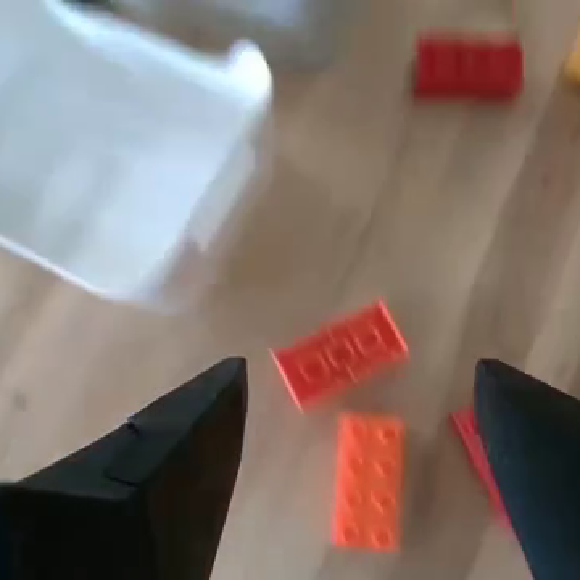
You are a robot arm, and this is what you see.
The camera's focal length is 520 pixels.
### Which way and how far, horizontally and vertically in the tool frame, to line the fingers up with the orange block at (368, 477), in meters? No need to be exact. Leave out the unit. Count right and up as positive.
0.01, -0.12

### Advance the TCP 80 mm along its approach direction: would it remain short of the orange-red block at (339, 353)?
Yes.

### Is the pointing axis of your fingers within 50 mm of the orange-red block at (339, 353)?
No.

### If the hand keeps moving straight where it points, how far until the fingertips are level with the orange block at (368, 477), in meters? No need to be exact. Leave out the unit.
0.11

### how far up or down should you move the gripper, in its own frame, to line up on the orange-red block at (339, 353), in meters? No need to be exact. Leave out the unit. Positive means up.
-0.07

